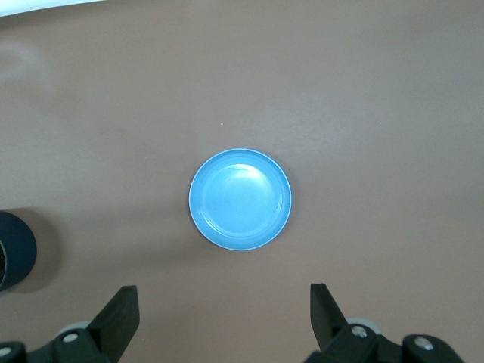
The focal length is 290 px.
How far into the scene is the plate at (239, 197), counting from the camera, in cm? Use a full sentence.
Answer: Along the camera's viewing axis, the plate is 58.1 cm out.
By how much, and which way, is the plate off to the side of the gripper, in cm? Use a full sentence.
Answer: Laterally, the plate lies away from the gripper tips by 0.6 cm right.
